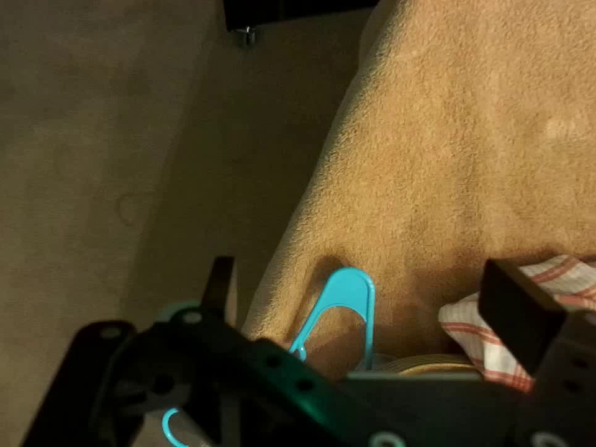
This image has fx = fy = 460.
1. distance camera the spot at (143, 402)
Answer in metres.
0.111
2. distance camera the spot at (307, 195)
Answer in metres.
0.455
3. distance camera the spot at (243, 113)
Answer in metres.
1.188
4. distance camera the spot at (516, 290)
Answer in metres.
0.141
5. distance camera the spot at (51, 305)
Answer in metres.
1.366
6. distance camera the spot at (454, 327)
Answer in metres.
0.407
